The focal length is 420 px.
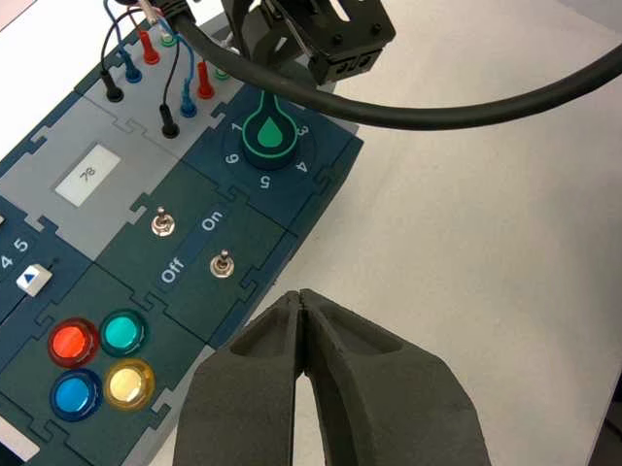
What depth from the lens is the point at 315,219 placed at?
339mm

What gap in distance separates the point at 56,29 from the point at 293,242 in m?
0.365

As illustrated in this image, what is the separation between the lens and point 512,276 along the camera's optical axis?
16.64 inches

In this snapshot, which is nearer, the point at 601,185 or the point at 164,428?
the point at 164,428

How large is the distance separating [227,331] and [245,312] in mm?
18

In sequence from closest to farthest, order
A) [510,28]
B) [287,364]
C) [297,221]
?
[287,364] < [297,221] < [510,28]

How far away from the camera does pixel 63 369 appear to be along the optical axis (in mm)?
257

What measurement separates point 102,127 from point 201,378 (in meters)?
0.296

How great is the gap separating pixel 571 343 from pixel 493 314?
3.05 inches

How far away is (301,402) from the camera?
0.356 m

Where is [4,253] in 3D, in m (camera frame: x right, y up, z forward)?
(-0.214, -0.015, 0.273)

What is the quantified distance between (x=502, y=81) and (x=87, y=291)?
478 millimetres

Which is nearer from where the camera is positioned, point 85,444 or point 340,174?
point 85,444

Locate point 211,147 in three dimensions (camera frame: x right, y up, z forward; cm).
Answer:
(-7.8, 6.7, 32.2)

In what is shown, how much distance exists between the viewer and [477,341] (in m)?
0.397

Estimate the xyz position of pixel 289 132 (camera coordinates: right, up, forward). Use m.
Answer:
(-0.017, 0.074, 0.312)

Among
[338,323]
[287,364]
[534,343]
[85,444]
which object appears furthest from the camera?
[534,343]

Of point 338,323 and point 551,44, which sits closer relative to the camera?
point 338,323

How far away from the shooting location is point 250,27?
0.811 feet

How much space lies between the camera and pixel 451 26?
509 millimetres

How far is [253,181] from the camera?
0.318 meters

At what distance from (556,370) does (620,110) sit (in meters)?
0.311

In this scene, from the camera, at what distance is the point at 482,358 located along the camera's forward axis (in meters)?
0.393
